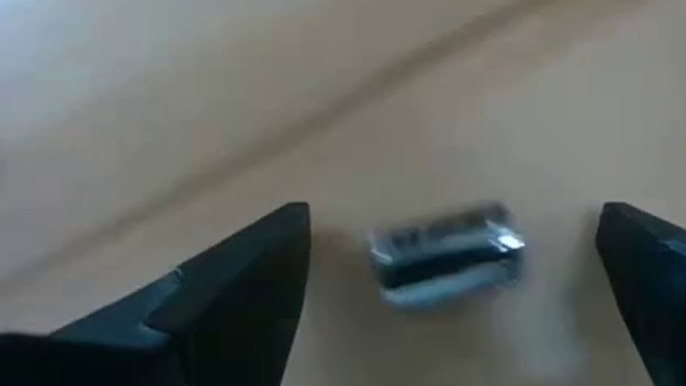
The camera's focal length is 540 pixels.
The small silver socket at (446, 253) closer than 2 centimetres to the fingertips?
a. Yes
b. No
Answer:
a
